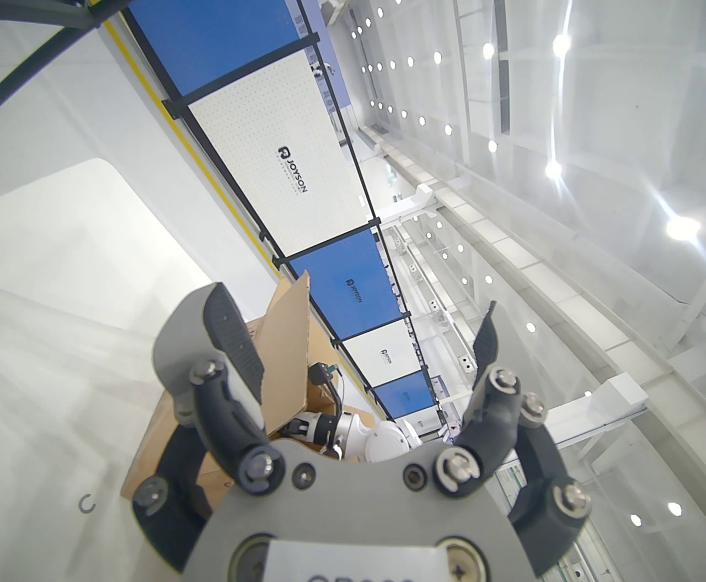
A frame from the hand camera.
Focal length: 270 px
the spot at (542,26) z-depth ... 2.96m
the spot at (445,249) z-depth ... 7.78m
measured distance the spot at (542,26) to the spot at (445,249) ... 5.29m
